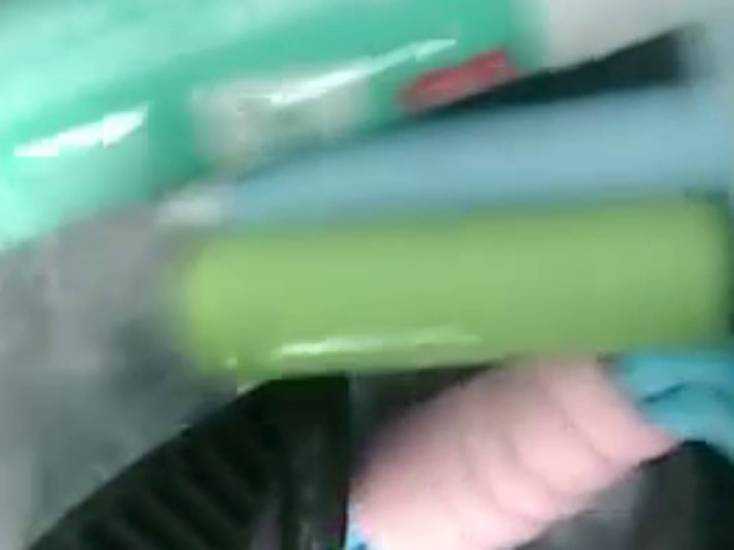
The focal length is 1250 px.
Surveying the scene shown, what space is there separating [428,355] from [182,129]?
3.0cm

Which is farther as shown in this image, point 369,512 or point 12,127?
point 369,512

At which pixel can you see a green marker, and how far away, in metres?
(459, 280), 0.111 metres

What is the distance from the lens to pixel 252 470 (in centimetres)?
11.5

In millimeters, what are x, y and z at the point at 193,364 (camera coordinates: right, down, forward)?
(-17, 8, 122)

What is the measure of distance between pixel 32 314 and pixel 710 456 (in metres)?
0.07

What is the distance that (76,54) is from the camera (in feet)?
0.34

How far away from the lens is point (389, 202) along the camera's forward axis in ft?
0.37

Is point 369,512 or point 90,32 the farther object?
point 369,512

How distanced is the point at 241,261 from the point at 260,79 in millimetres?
19

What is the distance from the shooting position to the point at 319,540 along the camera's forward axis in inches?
4.87

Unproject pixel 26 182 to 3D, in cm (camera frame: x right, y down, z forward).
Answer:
(-2.9, -0.8, 10.9)

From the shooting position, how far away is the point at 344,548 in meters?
0.13

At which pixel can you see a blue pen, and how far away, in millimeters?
[473, 168], 111 millimeters

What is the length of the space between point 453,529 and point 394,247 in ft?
0.10

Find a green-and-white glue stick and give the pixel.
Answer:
(280, 34)

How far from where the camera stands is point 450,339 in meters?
0.11

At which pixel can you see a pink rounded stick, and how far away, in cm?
(500,456), 12.2 cm

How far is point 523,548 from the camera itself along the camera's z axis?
128 millimetres

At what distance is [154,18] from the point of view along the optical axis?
0.338 feet
